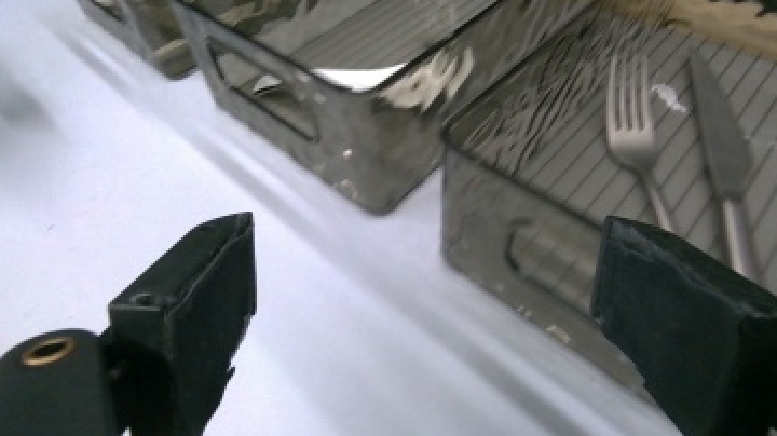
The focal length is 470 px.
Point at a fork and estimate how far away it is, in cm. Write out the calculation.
Location: (635, 121)
Edges: (608, 149), (657, 141)
Span in pixels = √((657 - 608)² + (149 - 141)²) = 50 px
Actual span ≈ 2.6 cm
Depth = focal length × actual span / span in pixels = 470 × 2.6 / 50 = 24.4 cm
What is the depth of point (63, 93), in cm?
31.9
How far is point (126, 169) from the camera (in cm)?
26.8
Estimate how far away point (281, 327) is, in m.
0.200
